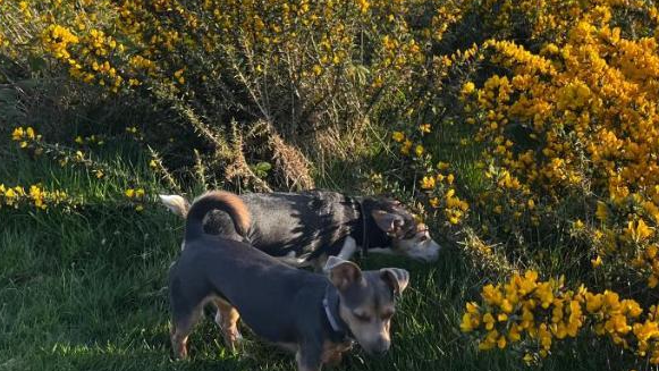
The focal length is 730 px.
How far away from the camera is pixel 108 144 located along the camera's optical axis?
17.9 ft

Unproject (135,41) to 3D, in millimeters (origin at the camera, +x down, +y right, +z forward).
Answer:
(-1053, -1358, 5670)

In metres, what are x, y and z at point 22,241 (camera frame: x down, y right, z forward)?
(0.31, -1.69, 4.59)

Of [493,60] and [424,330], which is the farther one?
[493,60]

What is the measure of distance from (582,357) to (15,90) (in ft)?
14.4

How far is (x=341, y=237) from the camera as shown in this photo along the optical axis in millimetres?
4260

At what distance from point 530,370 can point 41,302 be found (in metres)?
2.51

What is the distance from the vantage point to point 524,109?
392 cm

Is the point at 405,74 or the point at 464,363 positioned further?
the point at 405,74

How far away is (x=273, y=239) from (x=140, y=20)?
84.4 inches

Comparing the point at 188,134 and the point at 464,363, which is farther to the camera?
the point at 188,134

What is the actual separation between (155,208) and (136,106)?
3.57 ft

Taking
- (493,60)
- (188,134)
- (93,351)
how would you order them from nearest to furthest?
1. (93,351)
2. (493,60)
3. (188,134)

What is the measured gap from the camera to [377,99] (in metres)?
5.08

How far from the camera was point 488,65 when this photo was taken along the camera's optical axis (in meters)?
6.09

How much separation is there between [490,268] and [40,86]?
3.60m

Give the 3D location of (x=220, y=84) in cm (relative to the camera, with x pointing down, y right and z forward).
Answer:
(-66, -68, 498)

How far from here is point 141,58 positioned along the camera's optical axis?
5008mm

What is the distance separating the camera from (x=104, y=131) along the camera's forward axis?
5573 mm

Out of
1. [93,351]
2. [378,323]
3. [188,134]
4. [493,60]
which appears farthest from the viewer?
[188,134]

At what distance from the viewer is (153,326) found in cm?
387

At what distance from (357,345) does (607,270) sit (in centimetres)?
127

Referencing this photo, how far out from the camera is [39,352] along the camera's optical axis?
3.71 m
